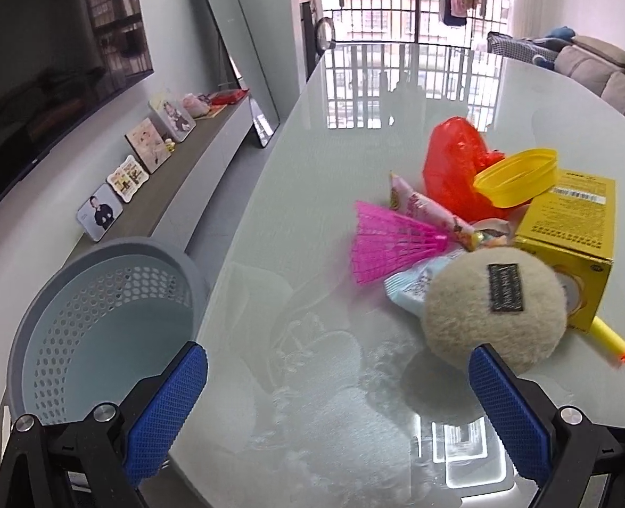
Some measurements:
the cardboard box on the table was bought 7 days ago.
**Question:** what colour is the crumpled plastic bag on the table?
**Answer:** the plastic bag is red.

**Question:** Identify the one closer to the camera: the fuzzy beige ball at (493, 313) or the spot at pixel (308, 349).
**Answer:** fuzzy beige ball at (493, 313)

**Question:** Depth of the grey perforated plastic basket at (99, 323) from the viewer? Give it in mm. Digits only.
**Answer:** 361

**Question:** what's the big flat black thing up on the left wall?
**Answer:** it's a tv mounted on the wall.

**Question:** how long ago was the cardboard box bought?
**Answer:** 7 days ago

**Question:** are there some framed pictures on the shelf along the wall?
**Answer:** yes, a few pictures are propped up on the shelf.

